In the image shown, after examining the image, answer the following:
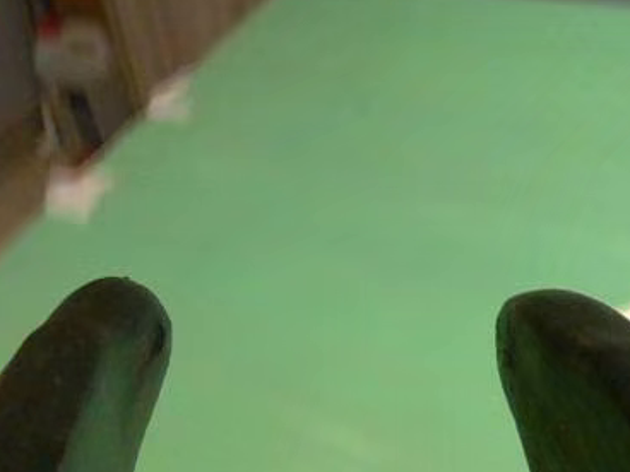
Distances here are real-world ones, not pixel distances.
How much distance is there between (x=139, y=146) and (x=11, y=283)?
0.147m

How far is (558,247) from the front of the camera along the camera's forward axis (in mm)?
399

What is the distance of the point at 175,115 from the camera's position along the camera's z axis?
54.3 cm

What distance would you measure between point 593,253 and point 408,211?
0.107m

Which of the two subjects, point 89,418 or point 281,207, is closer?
point 89,418

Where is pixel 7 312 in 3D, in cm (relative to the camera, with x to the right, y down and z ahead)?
(-18.0, 4.5, 40.1)

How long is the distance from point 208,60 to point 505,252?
1.078 ft

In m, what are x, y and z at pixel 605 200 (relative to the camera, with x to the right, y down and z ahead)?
(0.170, -0.020, 0.422)

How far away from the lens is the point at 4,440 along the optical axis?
61 millimetres

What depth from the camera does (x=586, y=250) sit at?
15.53 inches

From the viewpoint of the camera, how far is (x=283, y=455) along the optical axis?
1.046 feet

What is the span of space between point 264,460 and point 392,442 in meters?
0.059

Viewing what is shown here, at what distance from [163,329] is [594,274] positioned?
12.86 inches

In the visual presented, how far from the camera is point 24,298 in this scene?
1.339 feet

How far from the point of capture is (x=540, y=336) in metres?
0.092

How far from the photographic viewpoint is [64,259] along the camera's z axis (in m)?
0.430

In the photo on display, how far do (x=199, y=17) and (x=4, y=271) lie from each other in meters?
0.617

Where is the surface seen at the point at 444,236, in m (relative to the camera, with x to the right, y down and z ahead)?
(0.075, 0.001, 0.414)

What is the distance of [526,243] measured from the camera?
40.3 cm
